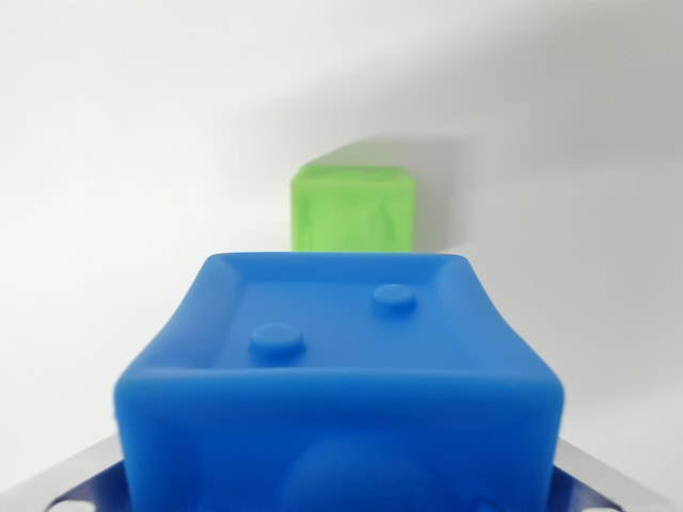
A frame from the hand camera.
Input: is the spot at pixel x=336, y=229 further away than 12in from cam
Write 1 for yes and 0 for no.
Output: 0
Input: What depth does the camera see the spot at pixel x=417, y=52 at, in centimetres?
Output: 25.8cm.
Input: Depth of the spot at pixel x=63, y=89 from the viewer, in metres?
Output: It's 0.264m away.
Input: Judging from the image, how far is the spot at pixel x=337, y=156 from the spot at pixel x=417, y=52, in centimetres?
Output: The distance is about 6.2cm.
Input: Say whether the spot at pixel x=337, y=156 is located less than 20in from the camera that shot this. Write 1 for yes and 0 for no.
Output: 1
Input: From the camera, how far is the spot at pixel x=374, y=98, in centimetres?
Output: 26.4cm, roughly.
